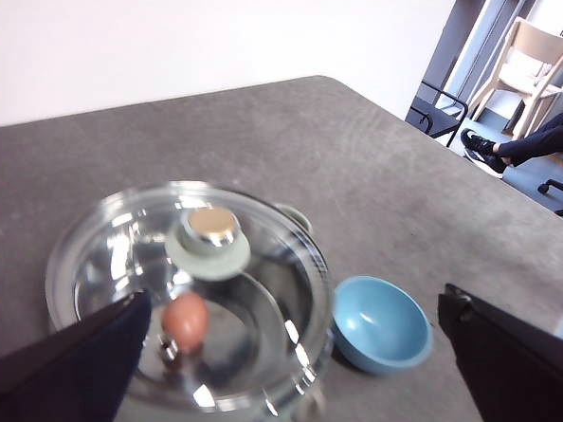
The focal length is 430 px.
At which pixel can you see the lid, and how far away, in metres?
(120, 260), 0.422 metres

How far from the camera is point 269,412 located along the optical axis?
333 millimetres

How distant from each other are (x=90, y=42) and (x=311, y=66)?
2.011 feet

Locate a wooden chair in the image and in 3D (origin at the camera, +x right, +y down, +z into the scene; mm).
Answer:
[532,56], at (1566, -966, 2651)

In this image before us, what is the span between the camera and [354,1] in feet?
3.762

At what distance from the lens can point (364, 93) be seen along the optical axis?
147.3 cm

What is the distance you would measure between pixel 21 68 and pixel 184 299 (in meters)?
0.512

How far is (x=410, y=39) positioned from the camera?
1466 millimetres

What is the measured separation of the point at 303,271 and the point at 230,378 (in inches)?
5.19

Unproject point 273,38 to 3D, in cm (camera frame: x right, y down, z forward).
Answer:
(-1.9, -40.9, 102.5)

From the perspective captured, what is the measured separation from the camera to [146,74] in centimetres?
85.4

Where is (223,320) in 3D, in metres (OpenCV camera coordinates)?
(-0.066, 0.124, 0.490)

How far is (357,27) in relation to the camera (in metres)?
1.225

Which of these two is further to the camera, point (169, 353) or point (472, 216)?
point (472, 216)

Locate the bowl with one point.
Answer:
(380, 324)

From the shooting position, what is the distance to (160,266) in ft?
1.507

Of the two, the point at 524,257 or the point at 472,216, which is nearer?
the point at 524,257

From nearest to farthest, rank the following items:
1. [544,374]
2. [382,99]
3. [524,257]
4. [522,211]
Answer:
[544,374] < [524,257] < [522,211] < [382,99]

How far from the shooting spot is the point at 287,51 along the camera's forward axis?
1.087 m

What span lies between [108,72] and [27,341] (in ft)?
1.715
